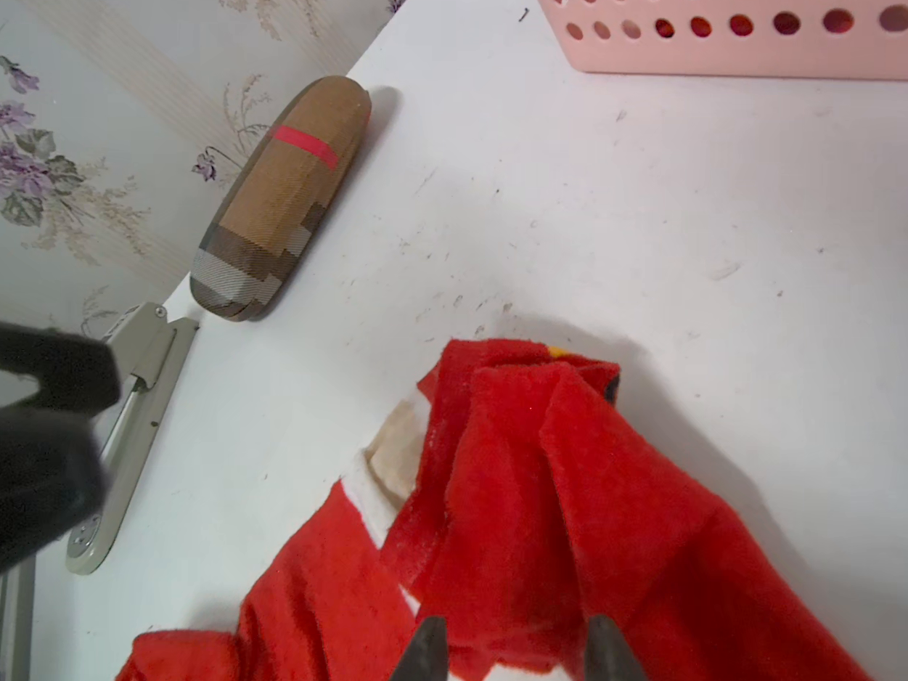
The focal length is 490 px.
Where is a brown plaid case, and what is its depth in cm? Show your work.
Pixel: (263, 229)
Edge pixels: (214, 312), (348, 78)
Apparent size = sqrt((348 - 214)**2 + (312 - 78)**2) = 270 px
Actual size ~ 15.6 cm
Distance from the camera = focal length * actual size / apparent size = 490 * 15.6 / 270 = 28.3 cm
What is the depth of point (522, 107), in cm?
24.9
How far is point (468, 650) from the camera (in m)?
0.13
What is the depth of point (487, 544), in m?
0.13
